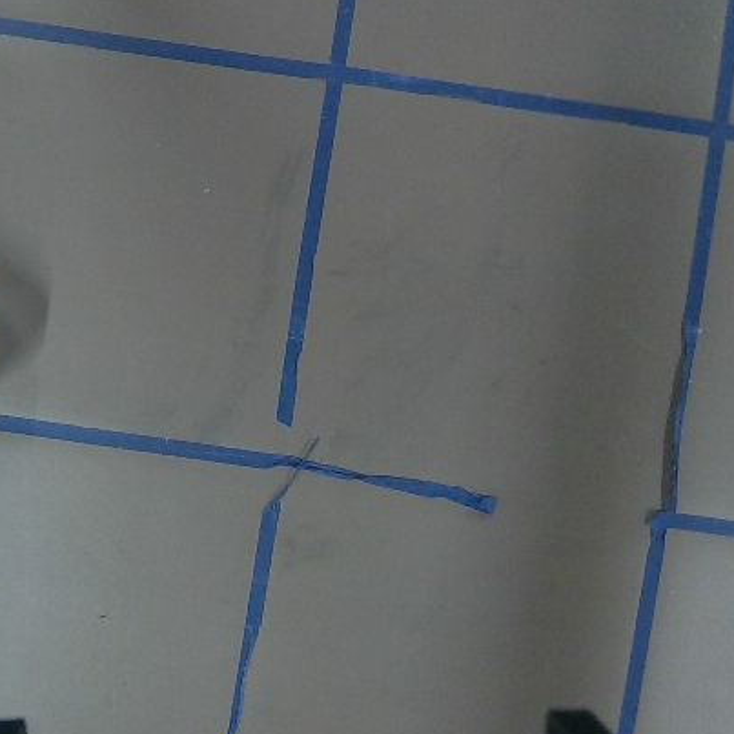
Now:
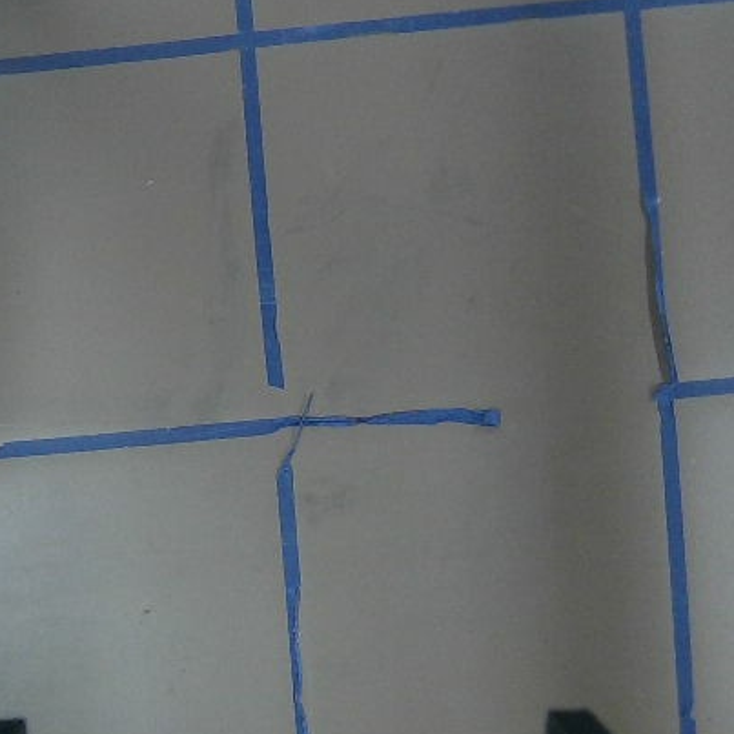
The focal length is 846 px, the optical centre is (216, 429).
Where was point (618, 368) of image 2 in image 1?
[621, 485]
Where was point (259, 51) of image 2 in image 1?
[346, 87]
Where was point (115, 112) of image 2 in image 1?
[188, 111]
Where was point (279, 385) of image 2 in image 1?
[287, 422]
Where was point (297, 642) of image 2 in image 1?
[244, 680]
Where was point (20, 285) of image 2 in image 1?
[52, 261]
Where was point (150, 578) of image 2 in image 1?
[113, 583]
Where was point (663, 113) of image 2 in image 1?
[724, 247]
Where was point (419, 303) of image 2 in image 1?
[444, 374]
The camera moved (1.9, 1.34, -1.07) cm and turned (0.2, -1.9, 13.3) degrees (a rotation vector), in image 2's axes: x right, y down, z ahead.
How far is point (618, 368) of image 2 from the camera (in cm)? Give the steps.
Match in image 1: (621, 485)
Lens distortion: small
Without the rotation = (621, 485) rotated by (-0.2, 1.9, -13.3) degrees = (658, 389)
Shift in x = 658 - 618 = 40 px
Pixels from centre = 658 - 216 = 442 px
Depth = (focal length · move right - pixels from centre · move ahead) / shift = (846 · 1.9 - 442 · (-1.07)) / 40 = (1607.4 - (-472.94)) / 40 = 2080.34 / 40 = 52.0 cm
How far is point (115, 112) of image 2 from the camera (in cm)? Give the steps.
Match in image 1: (188, 111)
Lens distortion: small
Without the rotation = (188, 111) rotated by (-0.2, 1.9, -13.3) degrees = (144, 127)
Shift in x = 144 - 115 = 29 px
Pixels from centre = 144 - 216 = -72 px
Depth = (focal length · move right - pixels from centre · move ahead) / shift = (846 · 1.9 - (-72) · (-1.07)) / 29 = (1607.4 - 77.04) / 29 = 1530.36 / 29 = 52.8 cm
